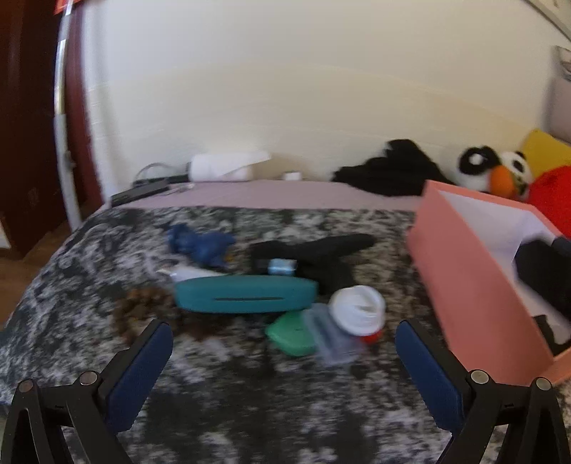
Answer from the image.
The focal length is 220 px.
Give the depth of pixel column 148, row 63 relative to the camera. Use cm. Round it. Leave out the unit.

52

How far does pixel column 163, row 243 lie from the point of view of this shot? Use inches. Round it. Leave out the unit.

16

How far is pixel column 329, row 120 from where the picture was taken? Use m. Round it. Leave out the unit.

0.61

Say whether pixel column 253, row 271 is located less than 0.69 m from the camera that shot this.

yes

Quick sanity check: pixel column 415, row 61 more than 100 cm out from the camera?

no

